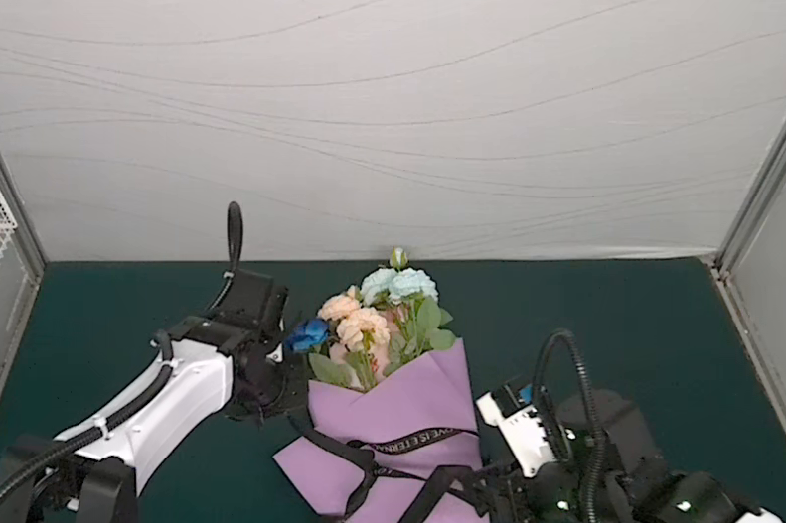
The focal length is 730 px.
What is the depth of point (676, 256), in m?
1.280
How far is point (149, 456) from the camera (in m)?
0.548
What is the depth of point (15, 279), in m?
1.231
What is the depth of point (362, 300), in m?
1.145
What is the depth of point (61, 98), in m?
1.028
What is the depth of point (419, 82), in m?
1.013
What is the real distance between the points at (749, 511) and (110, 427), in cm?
49.3
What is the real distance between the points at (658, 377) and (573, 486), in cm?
50.3
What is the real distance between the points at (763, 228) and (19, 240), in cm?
122.4
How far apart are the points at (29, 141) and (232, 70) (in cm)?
33.0
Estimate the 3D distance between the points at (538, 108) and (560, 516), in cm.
62.3
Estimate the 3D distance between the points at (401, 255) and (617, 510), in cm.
63.9
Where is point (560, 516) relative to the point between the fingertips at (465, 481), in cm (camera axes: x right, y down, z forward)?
7.2, 0.8, -11.4
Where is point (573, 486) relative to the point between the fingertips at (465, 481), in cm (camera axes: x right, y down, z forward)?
8.0, -2.2, -12.8
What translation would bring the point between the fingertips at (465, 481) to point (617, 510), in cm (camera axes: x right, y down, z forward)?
10.0, -1.5, -18.3
